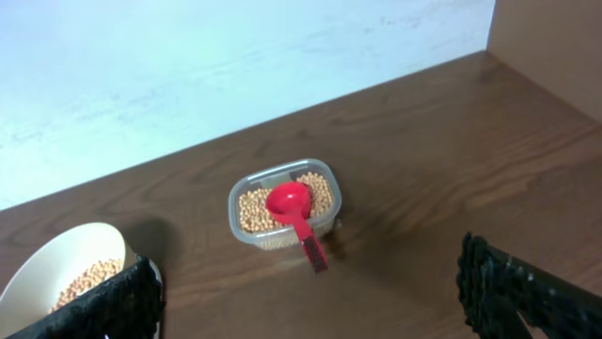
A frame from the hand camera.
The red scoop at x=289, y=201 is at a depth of 45.8cm.
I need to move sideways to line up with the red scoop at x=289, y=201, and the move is 1.5cm to the left.
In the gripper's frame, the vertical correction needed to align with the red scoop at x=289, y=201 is 16.4cm down.
